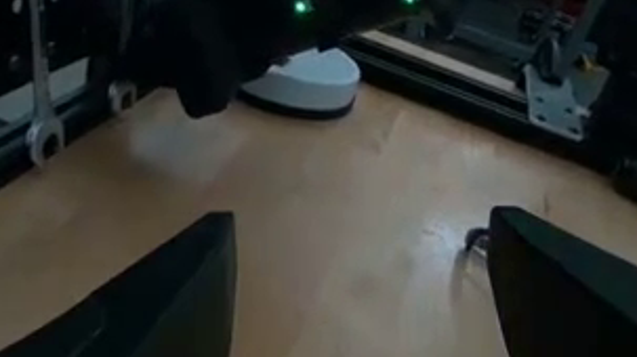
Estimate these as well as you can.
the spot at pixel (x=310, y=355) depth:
317 mm
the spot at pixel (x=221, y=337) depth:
96 mm
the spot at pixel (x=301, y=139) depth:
501 mm
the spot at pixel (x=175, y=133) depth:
453 mm
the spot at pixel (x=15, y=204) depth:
341 mm
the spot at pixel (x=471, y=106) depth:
629 mm
